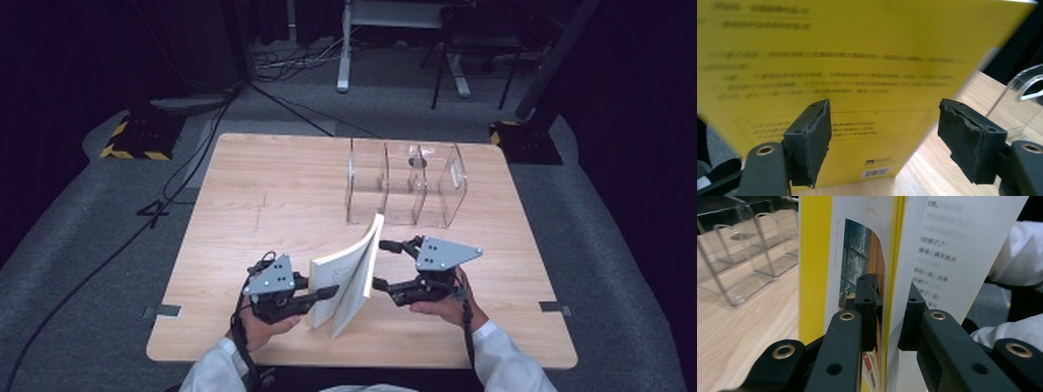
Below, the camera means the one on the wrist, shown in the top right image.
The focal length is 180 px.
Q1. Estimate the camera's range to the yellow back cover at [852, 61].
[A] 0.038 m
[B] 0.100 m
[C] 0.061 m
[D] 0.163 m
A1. B

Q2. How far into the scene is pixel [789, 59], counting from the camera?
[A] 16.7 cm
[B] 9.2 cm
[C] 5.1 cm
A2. B

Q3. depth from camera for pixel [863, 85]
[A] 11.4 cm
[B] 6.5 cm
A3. A

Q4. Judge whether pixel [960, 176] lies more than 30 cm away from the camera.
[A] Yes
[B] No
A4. B

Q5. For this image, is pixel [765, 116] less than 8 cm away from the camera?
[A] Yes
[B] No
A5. B

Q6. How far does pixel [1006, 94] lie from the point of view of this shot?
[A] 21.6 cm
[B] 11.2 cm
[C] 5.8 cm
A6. A

